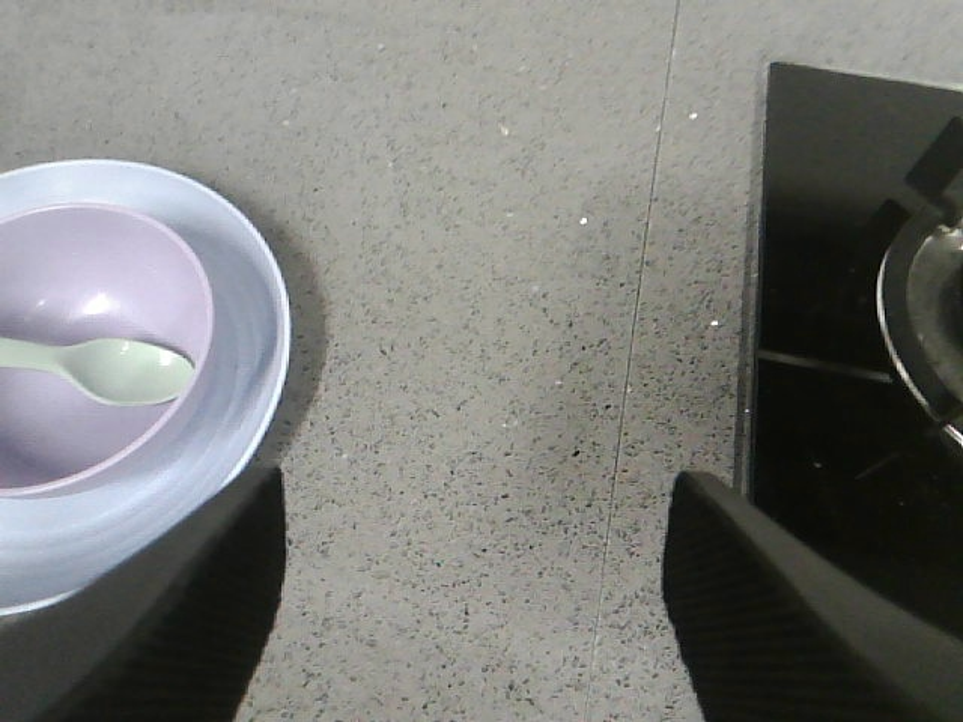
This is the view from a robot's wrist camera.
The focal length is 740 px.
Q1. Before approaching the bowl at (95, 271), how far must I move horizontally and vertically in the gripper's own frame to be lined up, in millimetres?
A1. Left: 188 millimetres, down: 31 millimetres.

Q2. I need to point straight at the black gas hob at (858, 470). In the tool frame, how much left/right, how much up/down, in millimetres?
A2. Right: 178 millimetres, down: 113 millimetres.

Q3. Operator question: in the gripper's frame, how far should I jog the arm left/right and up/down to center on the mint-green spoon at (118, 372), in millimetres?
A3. Left: 166 millimetres, down: 68 millimetres.

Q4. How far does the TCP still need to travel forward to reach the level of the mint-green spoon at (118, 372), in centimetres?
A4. About 21.6 centimetres.

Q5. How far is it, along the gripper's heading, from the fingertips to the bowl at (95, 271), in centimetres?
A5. About 25.5 centimetres.

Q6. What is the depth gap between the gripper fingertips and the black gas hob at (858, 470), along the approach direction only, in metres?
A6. About 0.201 metres.

